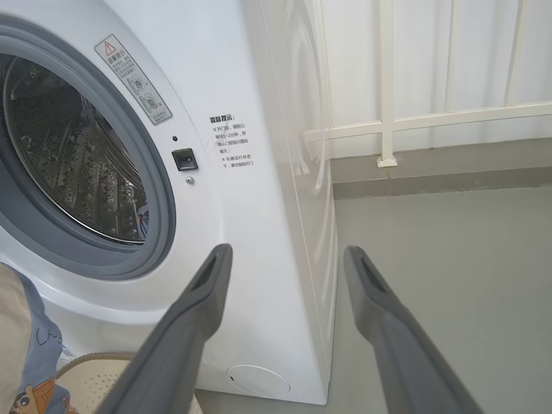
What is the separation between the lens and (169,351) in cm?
6.3

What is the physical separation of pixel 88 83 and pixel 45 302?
16.04 inches

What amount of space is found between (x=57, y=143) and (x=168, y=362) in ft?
1.886

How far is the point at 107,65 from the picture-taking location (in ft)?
0.812

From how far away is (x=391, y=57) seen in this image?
32.64 inches

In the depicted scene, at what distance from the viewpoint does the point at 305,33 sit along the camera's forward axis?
378 millimetres

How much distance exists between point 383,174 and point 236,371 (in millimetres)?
781

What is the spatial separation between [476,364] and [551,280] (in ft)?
0.914

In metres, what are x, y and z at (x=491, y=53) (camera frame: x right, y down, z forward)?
(0.639, -0.455, 0.791)

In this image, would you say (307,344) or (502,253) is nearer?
(307,344)

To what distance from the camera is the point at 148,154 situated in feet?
0.942

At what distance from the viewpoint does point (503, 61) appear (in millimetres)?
794

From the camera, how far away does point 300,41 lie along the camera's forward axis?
0.350 meters

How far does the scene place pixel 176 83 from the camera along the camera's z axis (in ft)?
0.736

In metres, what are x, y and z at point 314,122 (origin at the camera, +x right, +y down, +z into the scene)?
(0.062, -0.133, 0.437)

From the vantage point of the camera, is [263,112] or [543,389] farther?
[543,389]

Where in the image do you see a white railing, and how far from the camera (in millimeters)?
[430,121], 907 millimeters

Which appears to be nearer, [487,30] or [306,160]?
[306,160]
